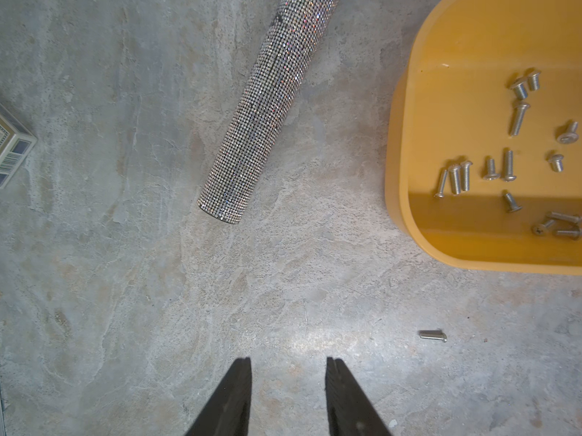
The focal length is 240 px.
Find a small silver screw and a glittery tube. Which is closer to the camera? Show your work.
Small silver screw: at (514, 206), depth ~ 20.8 cm
Glittery tube: at (295, 32), depth ~ 17.2 cm
Compare the depths: 17.2 < 20.8
Closer: glittery tube
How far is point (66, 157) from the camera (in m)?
0.23
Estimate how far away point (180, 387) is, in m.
0.24
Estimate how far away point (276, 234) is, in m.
0.23
